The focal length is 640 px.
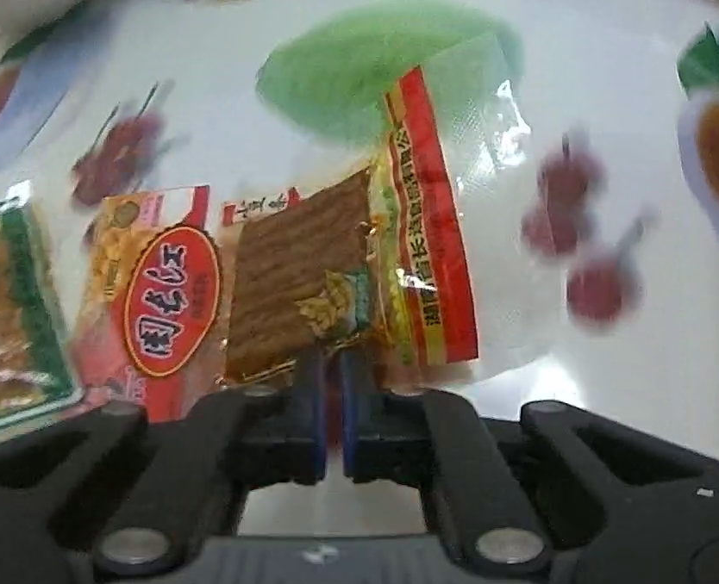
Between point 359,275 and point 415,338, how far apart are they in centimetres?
1.8

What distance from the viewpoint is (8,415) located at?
186mm

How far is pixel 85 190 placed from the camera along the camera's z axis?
0.241 m

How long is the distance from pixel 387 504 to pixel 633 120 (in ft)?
0.529

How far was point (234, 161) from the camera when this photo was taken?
0.236 meters

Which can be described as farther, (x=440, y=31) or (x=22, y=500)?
(x=440, y=31)

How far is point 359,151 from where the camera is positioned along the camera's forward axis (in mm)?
229

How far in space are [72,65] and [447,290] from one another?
24.6 centimetres

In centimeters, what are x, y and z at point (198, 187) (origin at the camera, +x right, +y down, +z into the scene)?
(-6.0, -3.9, 23.2)

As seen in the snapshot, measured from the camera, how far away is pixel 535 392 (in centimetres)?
17.8

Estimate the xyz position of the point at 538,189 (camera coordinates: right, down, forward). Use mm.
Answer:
(61, -34, 210)

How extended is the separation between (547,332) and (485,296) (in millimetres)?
22

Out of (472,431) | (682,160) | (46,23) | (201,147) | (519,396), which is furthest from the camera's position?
(46,23)

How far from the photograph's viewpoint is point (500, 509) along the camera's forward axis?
0.067 metres

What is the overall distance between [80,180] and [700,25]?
27.9 cm

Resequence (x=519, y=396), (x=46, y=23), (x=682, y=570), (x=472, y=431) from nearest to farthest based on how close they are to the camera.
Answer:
(x=682, y=570), (x=472, y=431), (x=519, y=396), (x=46, y=23)

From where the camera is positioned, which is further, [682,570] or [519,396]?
[519,396]

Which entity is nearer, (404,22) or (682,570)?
(682,570)

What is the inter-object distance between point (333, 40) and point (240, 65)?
0.042 meters

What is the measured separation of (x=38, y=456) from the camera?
0.076m

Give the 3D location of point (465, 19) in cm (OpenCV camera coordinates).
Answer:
(4.7, -11.7, 25.5)

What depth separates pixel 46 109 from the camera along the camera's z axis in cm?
27.0

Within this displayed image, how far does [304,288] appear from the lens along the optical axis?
0.466 feet
